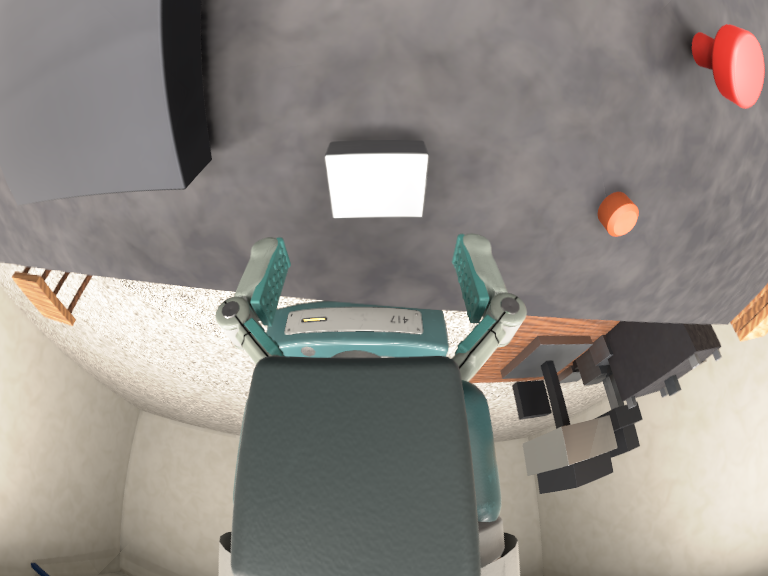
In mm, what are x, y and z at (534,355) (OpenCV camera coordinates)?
(1142, 512, 1967)

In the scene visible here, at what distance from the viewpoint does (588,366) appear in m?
2.125

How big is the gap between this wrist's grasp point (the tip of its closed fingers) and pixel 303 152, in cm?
10.5

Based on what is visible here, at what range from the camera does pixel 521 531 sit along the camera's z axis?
4.834 metres

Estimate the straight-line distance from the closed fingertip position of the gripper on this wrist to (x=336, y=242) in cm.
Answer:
12.6

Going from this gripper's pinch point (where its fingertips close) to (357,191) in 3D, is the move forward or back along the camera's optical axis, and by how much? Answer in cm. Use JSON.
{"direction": "forward", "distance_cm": 5.6}

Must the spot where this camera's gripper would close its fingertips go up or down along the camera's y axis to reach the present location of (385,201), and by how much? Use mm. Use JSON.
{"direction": "up", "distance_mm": 39}

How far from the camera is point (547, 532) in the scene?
4560 millimetres

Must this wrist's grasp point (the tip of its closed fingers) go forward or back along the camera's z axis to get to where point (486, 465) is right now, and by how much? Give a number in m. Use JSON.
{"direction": "back", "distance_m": 0.071}

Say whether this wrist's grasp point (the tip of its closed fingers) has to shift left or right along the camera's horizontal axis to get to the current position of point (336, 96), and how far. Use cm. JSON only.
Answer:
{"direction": "left", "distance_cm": 2.3}

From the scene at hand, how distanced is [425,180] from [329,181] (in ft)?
0.194

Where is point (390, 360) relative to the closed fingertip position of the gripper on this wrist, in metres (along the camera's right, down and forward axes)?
(0.007, 0.027, -0.078)

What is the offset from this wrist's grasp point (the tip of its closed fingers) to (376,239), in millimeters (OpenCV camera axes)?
(0, -23, 119)

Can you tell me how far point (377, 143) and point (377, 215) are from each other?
4.8 cm

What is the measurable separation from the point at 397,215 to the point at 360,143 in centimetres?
5.4

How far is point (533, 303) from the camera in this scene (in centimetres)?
31.1

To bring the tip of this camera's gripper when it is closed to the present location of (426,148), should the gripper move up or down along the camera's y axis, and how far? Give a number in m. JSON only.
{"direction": "up", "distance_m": 0.068}

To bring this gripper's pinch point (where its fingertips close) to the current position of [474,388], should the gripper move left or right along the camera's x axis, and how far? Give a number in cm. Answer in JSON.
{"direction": "right", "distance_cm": 2.6}

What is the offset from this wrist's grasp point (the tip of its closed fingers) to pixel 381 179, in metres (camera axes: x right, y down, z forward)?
(0.004, -0.049, 0.050)

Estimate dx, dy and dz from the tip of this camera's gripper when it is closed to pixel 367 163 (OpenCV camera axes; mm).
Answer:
(-4, -56, 42)
